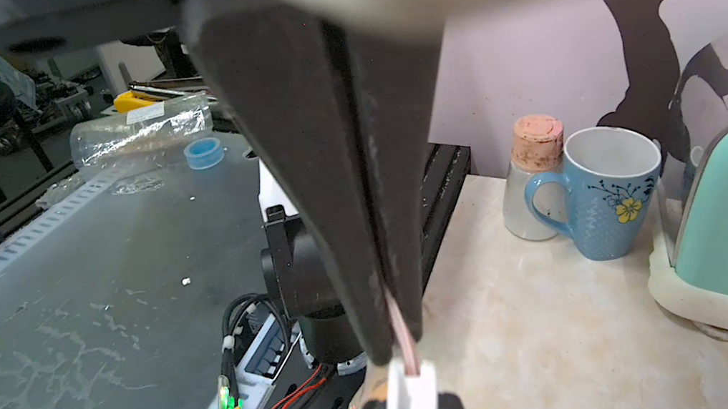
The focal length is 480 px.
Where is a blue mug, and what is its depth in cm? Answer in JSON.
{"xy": [610, 174], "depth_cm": 44.7}
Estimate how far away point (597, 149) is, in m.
0.463
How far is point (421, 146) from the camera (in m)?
0.092
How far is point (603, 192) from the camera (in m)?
0.417
